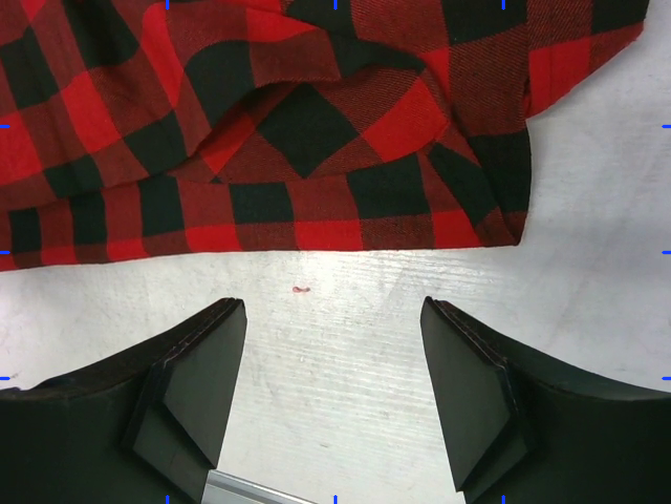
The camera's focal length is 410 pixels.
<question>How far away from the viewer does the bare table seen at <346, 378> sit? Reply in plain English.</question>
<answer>25.7 centimeters or so.</answer>
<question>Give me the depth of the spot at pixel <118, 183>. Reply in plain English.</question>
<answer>The camera is 27.1 centimeters from the spot at pixel <118, 183>.</answer>
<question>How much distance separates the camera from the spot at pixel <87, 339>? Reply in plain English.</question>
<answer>That's 35.5 centimeters.</answer>
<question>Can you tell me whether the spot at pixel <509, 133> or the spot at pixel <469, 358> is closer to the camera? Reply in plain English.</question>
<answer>Pretty sure it's the spot at pixel <469, 358>.</answer>
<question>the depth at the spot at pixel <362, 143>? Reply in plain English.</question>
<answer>About 20.1 centimeters from the camera.</answer>
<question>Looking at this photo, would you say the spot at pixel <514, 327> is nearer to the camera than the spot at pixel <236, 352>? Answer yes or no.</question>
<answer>no</answer>
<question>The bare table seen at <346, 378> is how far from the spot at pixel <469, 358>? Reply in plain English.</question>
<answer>roughly 16.7 centimeters</answer>
